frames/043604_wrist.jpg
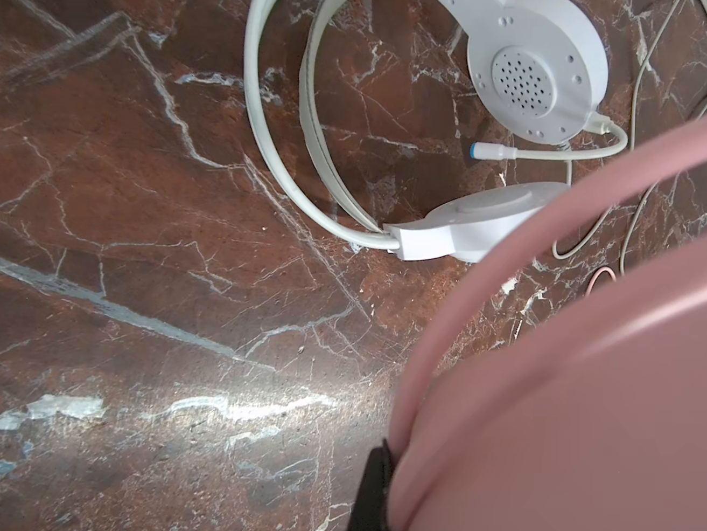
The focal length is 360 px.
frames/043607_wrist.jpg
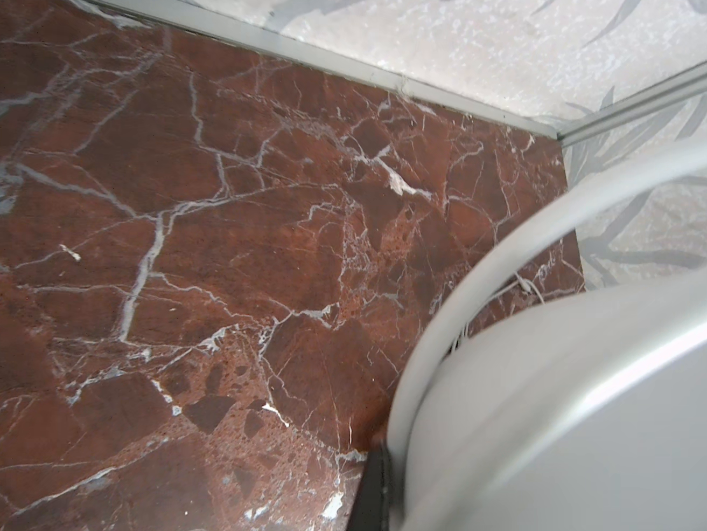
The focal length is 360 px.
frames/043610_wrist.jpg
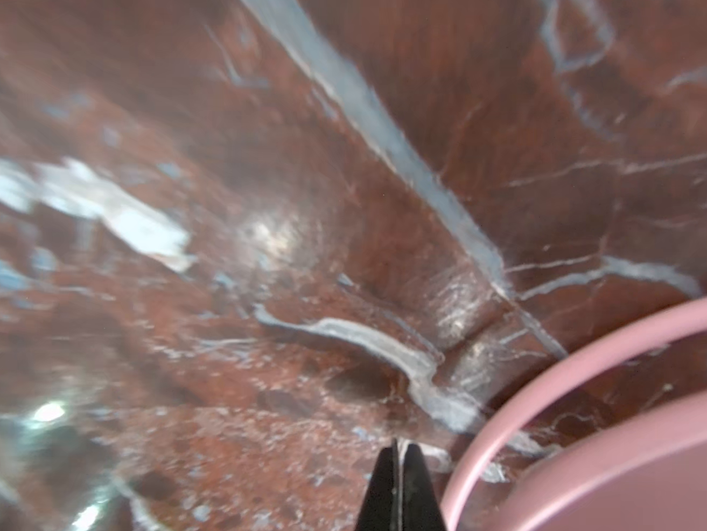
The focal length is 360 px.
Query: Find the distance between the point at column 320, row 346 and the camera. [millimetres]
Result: 93
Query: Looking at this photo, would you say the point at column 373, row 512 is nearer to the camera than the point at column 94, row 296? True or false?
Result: True.
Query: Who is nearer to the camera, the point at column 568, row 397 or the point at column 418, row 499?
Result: point at column 418, row 499
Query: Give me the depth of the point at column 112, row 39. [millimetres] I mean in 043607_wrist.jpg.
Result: 270
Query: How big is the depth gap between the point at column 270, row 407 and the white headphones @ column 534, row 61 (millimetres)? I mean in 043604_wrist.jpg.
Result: 46
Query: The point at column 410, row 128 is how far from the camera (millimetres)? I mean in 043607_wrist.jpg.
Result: 423
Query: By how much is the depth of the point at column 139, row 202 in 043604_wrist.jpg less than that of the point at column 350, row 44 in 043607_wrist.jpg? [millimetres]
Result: 183
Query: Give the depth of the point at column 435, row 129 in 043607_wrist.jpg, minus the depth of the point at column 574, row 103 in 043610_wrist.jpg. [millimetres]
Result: 387
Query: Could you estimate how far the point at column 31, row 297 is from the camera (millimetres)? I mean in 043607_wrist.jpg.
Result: 232
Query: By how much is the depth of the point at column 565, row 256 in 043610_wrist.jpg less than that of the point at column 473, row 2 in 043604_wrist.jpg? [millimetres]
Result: 151
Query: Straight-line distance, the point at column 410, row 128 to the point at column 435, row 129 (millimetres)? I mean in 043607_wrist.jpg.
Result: 45
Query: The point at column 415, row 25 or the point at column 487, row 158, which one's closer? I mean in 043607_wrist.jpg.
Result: point at column 415, row 25
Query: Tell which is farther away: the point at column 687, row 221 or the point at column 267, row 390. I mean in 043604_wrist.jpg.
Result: point at column 687, row 221
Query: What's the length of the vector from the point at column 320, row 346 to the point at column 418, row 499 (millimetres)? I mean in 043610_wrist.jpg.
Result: 39
